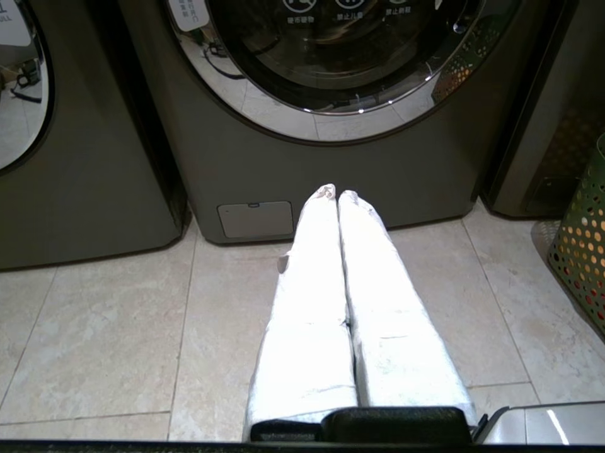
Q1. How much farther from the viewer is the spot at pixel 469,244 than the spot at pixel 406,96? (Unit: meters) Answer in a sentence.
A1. That's about 0.235 m.

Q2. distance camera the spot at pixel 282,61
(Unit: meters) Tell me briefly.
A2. Roughly 0.658 m from the viewpoint.

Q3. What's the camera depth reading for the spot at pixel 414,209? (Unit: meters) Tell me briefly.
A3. About 0.904 m.

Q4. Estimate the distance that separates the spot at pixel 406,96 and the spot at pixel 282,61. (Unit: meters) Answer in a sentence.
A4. It comes to 0.214 m.

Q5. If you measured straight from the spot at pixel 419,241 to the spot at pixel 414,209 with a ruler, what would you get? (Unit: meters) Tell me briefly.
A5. Roughly 0.082 m in a straight line.

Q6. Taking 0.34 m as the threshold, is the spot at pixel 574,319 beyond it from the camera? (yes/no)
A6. yes

